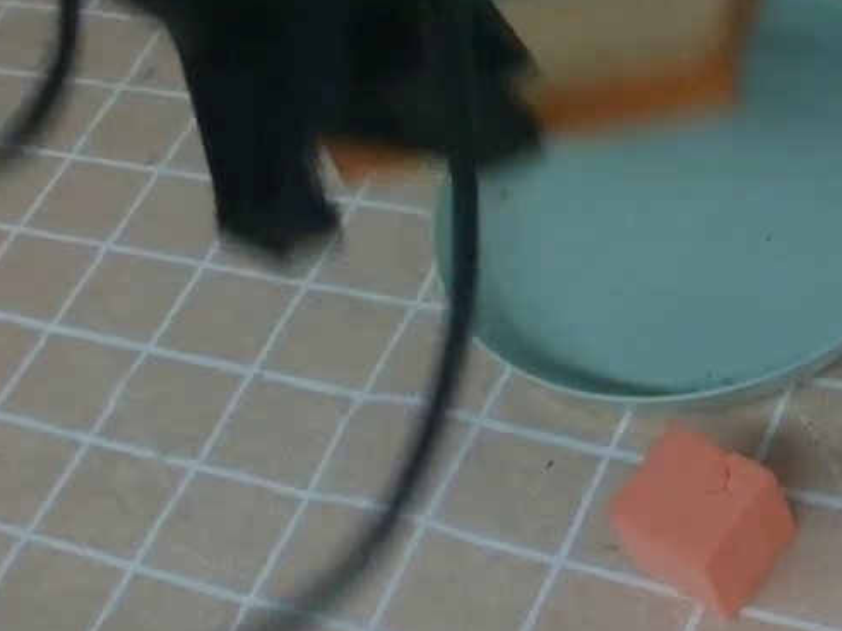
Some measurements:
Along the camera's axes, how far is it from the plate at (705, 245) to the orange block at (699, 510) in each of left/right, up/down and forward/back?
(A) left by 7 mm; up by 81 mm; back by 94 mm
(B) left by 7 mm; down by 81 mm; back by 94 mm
B
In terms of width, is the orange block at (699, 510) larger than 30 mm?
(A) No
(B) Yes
B
